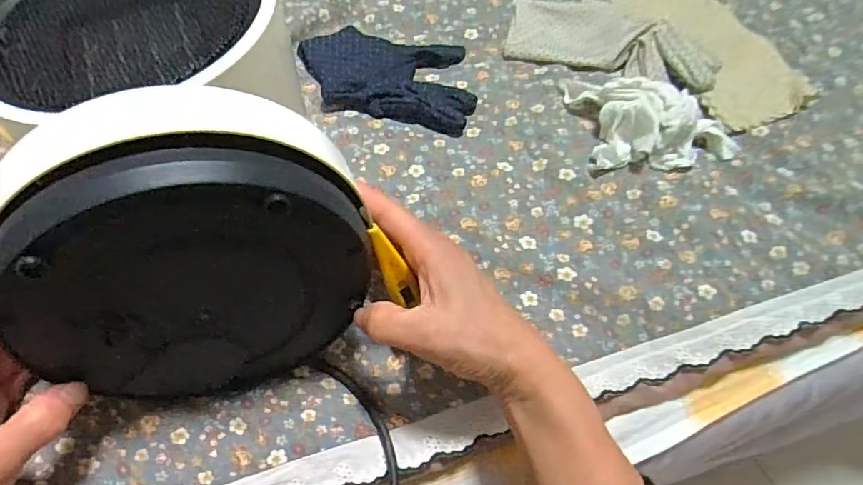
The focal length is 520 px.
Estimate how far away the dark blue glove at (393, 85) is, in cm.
45.3
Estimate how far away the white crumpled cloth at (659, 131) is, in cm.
41.0
